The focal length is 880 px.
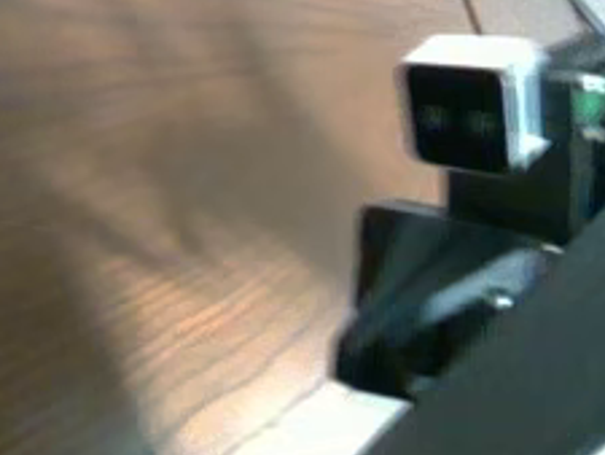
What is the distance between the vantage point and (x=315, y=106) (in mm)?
579

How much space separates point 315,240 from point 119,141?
0.555ft

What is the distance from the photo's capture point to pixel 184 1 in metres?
0.472

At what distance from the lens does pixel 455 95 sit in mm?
312

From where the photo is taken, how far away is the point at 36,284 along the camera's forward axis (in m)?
0.316

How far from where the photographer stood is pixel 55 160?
346 millimetres

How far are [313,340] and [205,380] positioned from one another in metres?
0.108

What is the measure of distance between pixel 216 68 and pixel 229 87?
0.013 meters

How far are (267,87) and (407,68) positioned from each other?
0.218 m

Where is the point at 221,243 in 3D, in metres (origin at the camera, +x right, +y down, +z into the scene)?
(-0.041, 0.008, 0.434)

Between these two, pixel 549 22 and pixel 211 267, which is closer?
pixel 211 267

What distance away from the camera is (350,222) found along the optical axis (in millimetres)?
573

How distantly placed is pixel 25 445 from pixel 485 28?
0.812 m

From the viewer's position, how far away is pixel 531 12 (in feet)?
3.941

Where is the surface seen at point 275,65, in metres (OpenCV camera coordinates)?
(-0.019, -0.098, 0.546)

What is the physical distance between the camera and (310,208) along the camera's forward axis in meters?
0.529

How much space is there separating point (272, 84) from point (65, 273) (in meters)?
0.238

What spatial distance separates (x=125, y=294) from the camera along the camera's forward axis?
360mm

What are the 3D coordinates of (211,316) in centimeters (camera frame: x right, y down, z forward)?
(-4.4, 4.2, 40.9)
